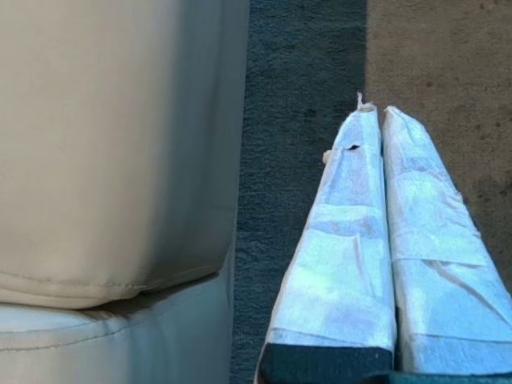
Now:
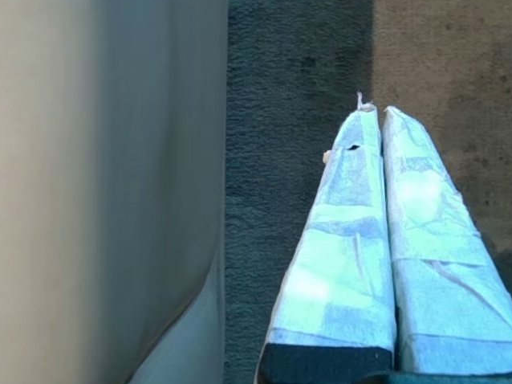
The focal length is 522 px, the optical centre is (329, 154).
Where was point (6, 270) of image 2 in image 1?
[109, 136]
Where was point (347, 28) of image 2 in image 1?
[343, 85]
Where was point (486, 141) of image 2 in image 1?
[466, 181]
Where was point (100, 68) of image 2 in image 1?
[182, 12]
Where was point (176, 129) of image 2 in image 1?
[220, 84]
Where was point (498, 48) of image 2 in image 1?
[472, 102]
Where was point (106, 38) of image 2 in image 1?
out of view
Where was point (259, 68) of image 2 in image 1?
[267, 118]
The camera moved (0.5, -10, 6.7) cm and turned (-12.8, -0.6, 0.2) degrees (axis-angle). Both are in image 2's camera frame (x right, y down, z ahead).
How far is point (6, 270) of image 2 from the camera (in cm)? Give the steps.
In image 1: (109, 136)
Lens distortion: small
Without the rotation = (109, 136) rotated by (12.8, 0.6, -0.2) degrees = (108, 17)
Disparity in y = 17 - 270 = -253 px
Pixels from centre = 17 - 154 = -137 px
Depth = (focal length * move down - pixels from centre * move ahead) / disparity = (522 * (-10) - (-137) * 6.7) / (-253) = (-5220 - (-917.9)) / (-253) = -4302.1 / (-253) = 17.0 cm
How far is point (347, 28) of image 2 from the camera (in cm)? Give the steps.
In image 1: (343, 85)
Lens distortion: small
Without the rotation = (343, 85) rotated by (12.8, 0.6, -0.2) degrees = (349, -40)
Disparity in y = -40 - 28 = -68 px
Pixels from centre = -40 - 154 = -194 px
Depth = (focal length * move down - pixels from centre * move ahead) / disparity = (522 * (-10) - (-194) * 6.7) / (-68) = (-5220 - (-1299.8)) / (-68) = -3920.2 / (-68) = 57.6 cm
